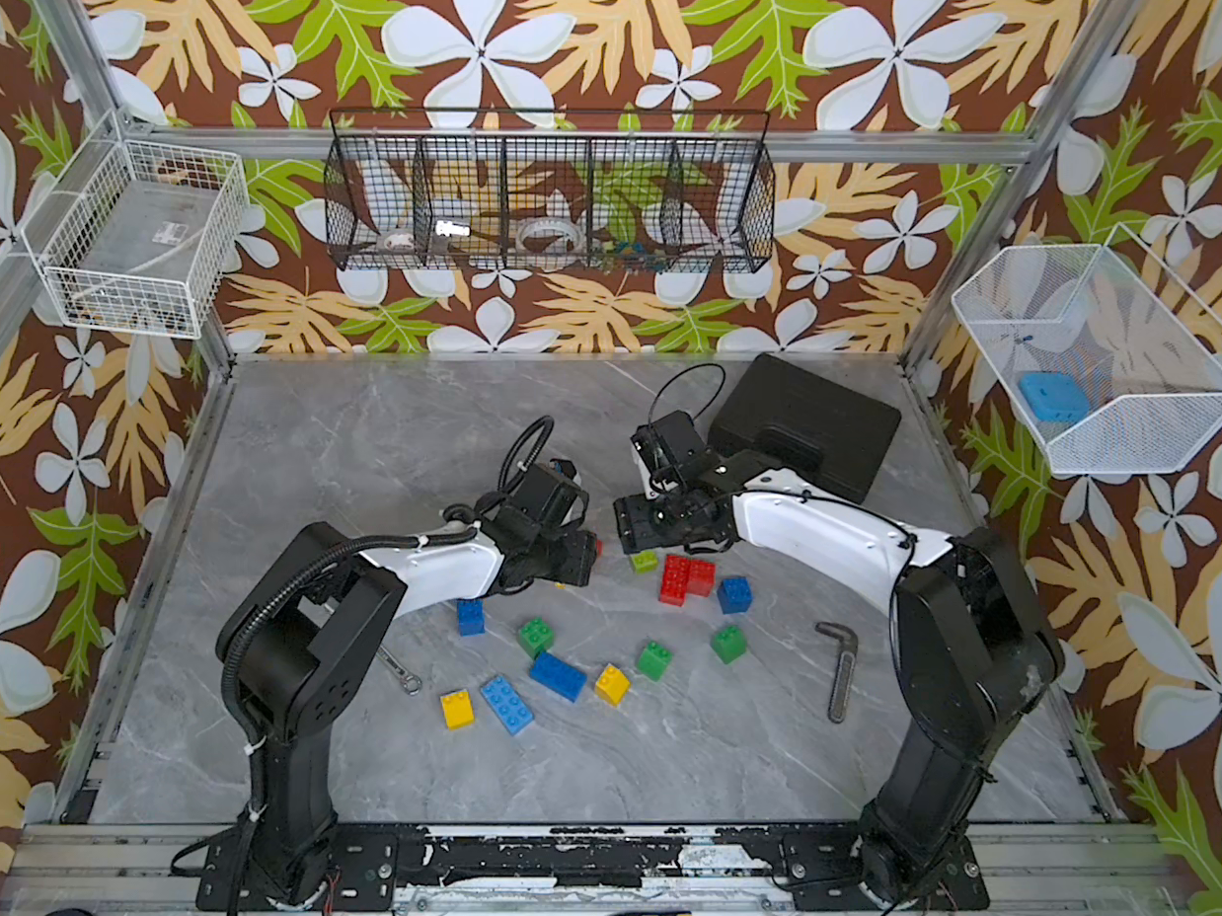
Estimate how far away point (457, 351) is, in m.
1.269
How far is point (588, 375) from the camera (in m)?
1.222
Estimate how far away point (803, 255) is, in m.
1.112
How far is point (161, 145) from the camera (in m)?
0.916
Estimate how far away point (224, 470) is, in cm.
109.6
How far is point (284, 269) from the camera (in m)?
1.132
